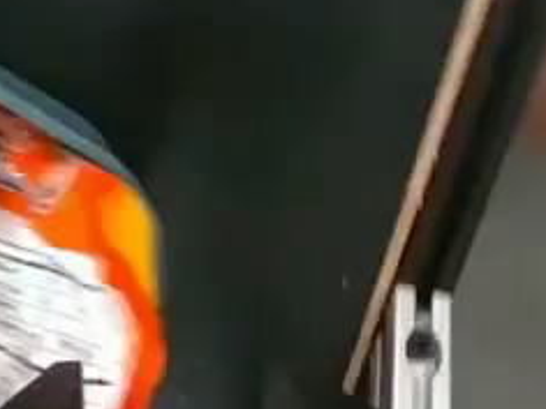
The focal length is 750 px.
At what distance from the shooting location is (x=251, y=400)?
26.6cm

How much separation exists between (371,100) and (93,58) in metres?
0.09

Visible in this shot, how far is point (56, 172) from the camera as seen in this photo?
0.481 feet

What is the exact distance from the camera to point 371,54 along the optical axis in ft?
0.78

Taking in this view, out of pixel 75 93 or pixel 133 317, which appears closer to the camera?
pixel 133 317

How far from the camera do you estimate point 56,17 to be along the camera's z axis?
21.9 cm

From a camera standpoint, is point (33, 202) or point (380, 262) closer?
point (33, 202)

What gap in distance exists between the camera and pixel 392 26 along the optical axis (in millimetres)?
235

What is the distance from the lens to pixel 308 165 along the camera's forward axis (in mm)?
244

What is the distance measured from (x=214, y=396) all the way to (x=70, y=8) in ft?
0.46

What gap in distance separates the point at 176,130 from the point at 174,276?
4.9cm

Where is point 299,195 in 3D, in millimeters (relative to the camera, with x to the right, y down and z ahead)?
(7, -3, 246)

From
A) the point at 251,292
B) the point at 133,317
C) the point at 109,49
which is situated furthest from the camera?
the point at 251,292

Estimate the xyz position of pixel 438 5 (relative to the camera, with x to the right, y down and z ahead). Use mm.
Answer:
(46, -57, 236)

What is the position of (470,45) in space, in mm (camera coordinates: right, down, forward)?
(56, -46, 241)

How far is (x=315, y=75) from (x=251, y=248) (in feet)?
0.19

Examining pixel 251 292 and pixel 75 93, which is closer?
pixel 75 93

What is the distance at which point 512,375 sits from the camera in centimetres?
31.9

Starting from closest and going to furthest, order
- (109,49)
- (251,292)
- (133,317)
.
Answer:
(133,317) < (109,49) < (251,292)

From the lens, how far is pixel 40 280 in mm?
140

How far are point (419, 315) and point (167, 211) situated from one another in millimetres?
91

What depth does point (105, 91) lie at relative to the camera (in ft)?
0.75
